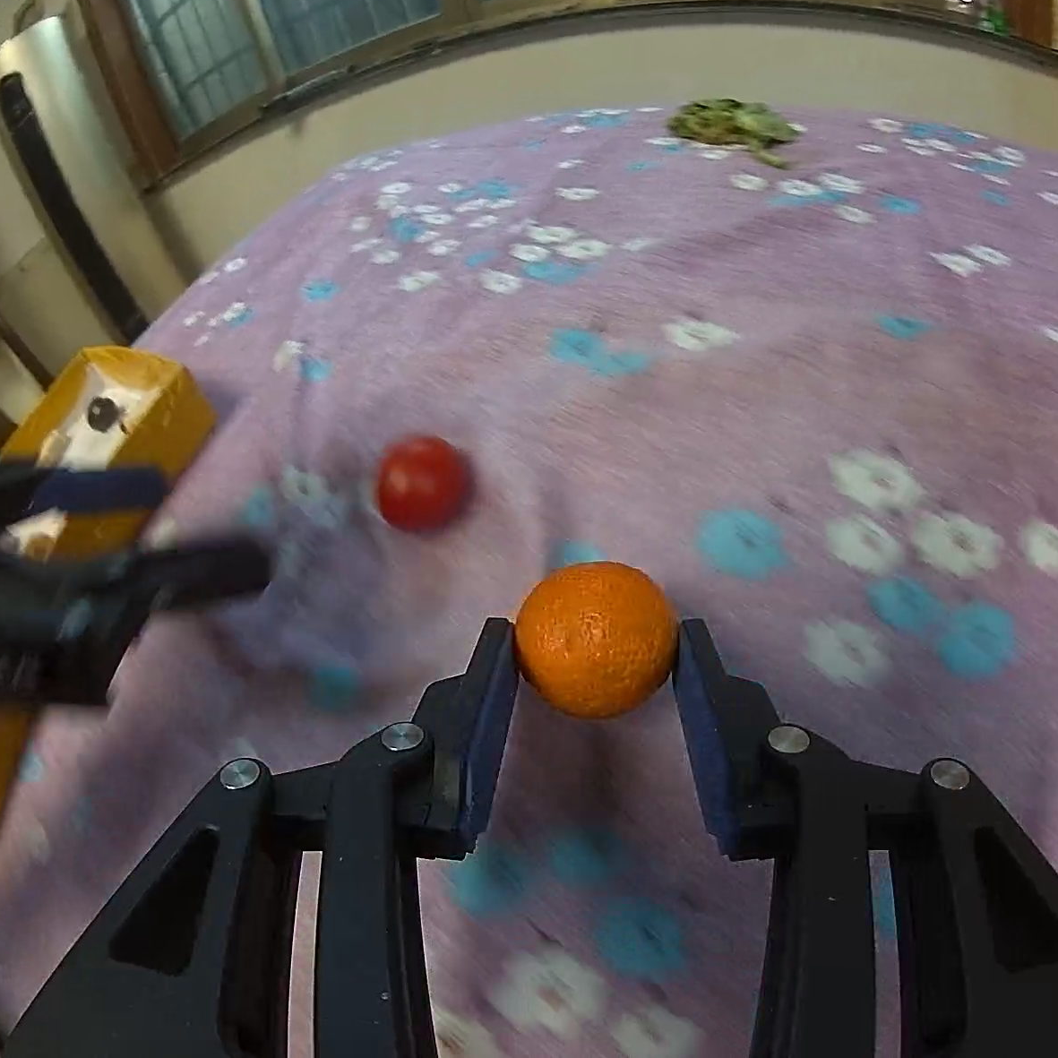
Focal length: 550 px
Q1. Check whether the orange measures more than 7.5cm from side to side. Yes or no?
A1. no

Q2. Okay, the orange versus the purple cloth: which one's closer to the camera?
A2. orange

